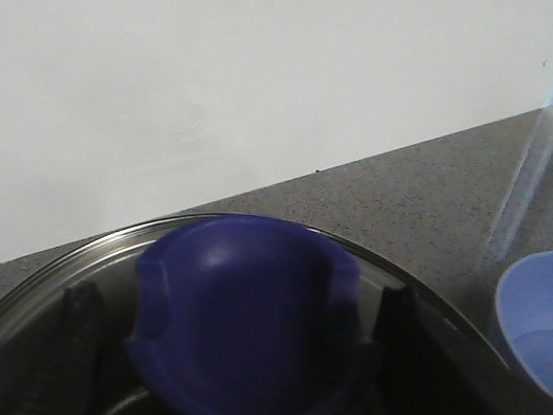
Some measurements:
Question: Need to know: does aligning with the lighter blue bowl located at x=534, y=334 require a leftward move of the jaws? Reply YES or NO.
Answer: NO.

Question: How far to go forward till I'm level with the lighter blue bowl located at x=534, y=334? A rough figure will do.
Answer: 0.18 metres.

